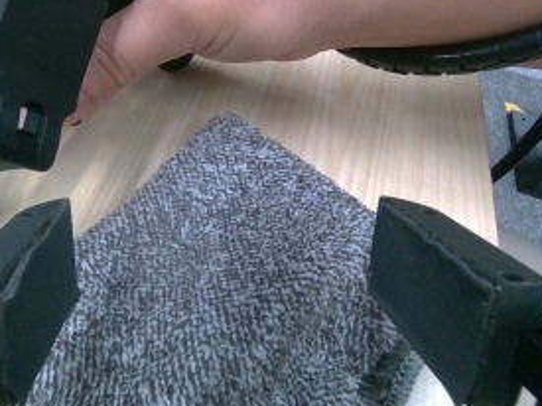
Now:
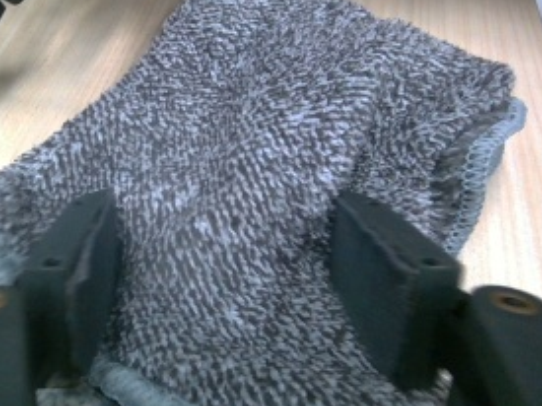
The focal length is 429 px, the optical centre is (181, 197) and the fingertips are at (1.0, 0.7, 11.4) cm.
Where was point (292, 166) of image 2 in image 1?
[229, 341]
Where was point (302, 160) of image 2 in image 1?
[238, 336]
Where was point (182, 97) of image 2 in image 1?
[147, 248]
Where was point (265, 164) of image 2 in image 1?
[203, 339]
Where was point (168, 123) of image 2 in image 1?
[126, 269]
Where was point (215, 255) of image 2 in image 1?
out of view
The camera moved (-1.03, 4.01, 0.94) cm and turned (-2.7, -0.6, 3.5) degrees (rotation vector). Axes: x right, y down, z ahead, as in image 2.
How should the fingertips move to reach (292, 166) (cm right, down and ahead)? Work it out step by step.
In image 1: (229, 341)
Lens distortion: small
Corrected for the turn = (229, 341) rotated by (2.7, 0.6, -3.5) degrees = (241, 316)
Parallax in y = 316 - 166 = 150 px
Pixels from centre = 316 - 197 = 119 px
Depth = (focal length * move down - pixels from centre * move ahead) / parallax = (429 * 4.01 - 119 * 0.94) / 150 = (1720.29 - 111.86) / 150 = 1608.43 / 150 = 10.7 cm
Right of the camera = (x - centre x) * depth / focal length = (292 - 181) * 10.7 / 429 = 2.8 cm
Down from the camera = (y - centre y) * depth / focal length = (166 - 197) * 10.7 / 429 = -0.8 cm
Offset = (right, down, depth) - fingertips = (2.8, -0.8, 10.7) - (1.0, 0.7, 11.4) = (1.8, -1.5, -0.7) cm
Would the fingertips close on that exact spot? maybe
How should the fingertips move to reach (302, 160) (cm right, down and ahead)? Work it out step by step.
In image 1: (238, 336)
Lens distortion: small
Corrected for the turn = (238, 336) rotated by (2.7, 0.6, -3.5) degrees = (249, 310)
Parallax in y = 310 - 160 = 150 px
Pixels from centre = 310 - 197 = 113 px
Depth = (focal length * move down - pixels from centre * move ahead) / parallax = (429 * 4.01 - 113 * 0.94) / 150 = (1720.29 - 106.22) / 150 = 1614.07 / 150 = 10.8 cm
Right of the camera = (x - centre x) * depth / focal length = (302 - 181) * 10.8 / 429 = 3.0 cm
Down from the camera = (y - centre y) * depth / focal length = (160 - 197) * 10.8 / 429 = -0.9 cm
Offset = (right, down, depth) - fingertips = (3.0, -0.9, 10.8) - (1.0, 0.7, 11.4) = (2.0, -1.6, -0.6) cm
Would the fingertips close on that exact spot? maybe
